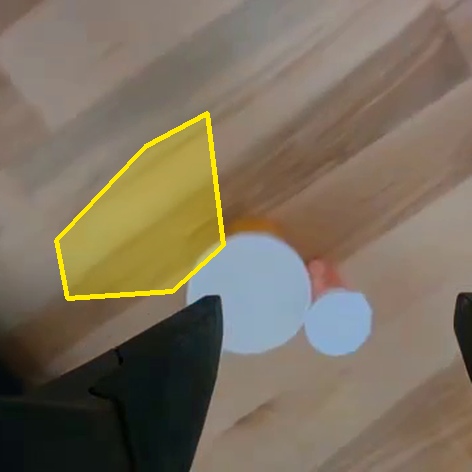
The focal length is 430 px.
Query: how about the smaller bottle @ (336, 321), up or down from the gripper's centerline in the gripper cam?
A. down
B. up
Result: A
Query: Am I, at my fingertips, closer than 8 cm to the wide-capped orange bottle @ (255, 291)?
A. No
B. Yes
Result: B
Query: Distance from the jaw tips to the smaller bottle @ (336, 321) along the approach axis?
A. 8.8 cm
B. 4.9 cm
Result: B
